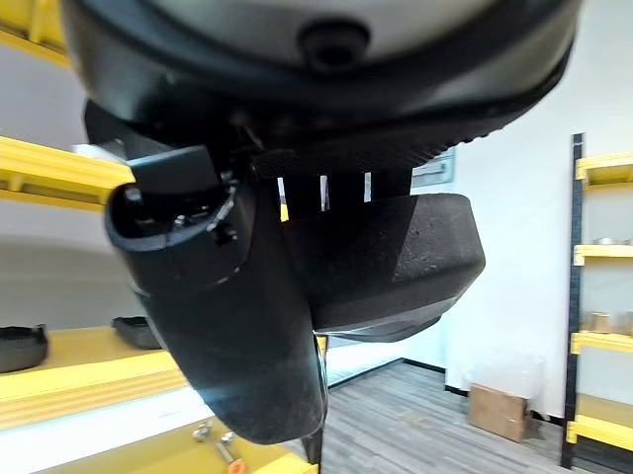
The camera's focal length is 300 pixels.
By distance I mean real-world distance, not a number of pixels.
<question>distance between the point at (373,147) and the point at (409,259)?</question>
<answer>4.3 cm</answer>
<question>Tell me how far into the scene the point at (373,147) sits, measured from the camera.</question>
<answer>7.2 cm</answer>
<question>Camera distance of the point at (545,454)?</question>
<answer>131.3 cm</answer>
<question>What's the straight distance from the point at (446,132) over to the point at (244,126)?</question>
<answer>4.4 cm</answer>
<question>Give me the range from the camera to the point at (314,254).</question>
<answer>9.6 cm</answer>
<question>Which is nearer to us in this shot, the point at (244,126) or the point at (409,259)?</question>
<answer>The point at (244,126)</answer>
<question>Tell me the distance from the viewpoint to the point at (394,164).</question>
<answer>8.1 cm</answer>
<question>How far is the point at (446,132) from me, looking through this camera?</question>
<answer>6.5 cm</answer>
